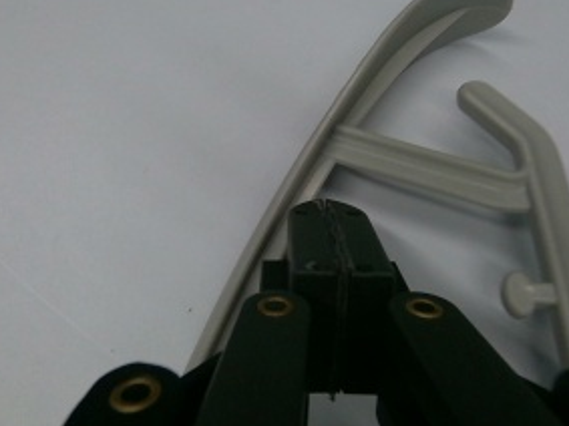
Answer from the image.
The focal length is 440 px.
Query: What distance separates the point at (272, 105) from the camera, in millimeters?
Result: 143 mm
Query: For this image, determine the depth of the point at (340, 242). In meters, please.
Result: 0.082 m
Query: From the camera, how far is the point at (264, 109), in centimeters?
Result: 14.2 cm
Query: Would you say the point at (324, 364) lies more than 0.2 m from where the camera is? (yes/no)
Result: no
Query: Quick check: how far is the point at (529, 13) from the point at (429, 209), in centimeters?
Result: 9.2 cm
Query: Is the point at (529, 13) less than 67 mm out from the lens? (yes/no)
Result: no
